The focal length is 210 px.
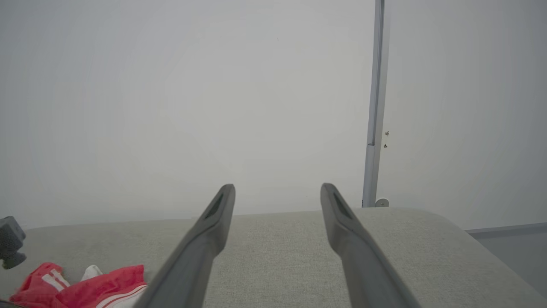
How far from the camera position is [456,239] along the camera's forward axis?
1.203 ft

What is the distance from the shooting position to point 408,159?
673 millimetres

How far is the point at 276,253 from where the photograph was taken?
0.354 meters

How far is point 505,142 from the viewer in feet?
2.167

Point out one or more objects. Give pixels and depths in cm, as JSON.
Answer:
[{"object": "pale wall", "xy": [170, 107], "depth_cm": 55.2}]

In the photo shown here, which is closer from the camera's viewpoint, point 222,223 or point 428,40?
point 222,223

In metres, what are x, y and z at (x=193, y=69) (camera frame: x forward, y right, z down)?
(0.528, -0.200, -0.209)

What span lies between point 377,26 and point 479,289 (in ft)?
1.894

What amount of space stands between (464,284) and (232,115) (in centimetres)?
54.1

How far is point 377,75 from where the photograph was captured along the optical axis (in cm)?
58.5

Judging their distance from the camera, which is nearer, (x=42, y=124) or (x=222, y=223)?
(x=222, y=223)

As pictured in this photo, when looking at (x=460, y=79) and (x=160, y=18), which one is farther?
(x=460, y=79)

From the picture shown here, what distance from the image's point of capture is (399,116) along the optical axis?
632 mm

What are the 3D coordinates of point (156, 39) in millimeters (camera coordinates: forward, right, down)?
(506, -283, -275)

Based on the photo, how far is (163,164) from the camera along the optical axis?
59.6 centimetres

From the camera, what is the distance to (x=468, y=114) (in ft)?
2.073

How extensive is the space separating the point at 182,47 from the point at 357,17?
0.430 m

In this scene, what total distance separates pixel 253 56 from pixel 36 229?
691 mm
